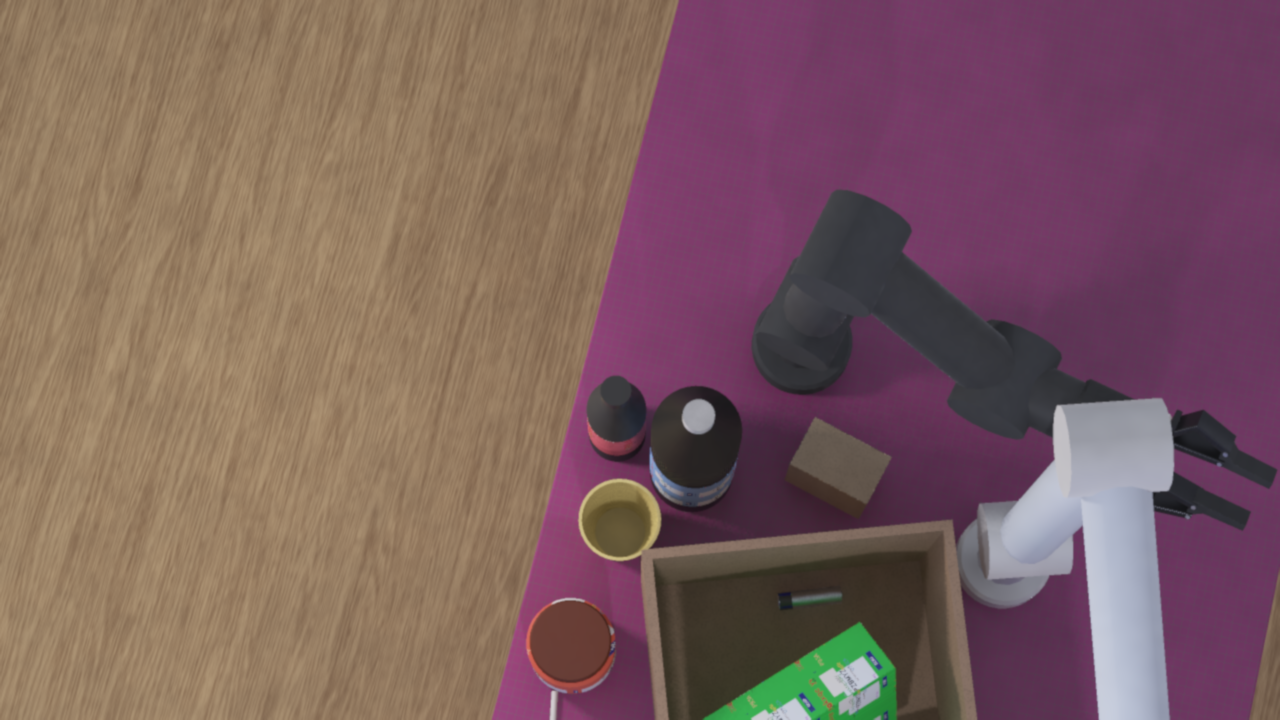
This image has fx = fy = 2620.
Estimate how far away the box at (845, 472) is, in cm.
265.1
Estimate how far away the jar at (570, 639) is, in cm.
262.0
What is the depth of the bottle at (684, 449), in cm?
250.2
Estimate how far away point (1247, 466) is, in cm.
242.7
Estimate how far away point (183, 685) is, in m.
3.46
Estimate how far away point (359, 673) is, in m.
3.47
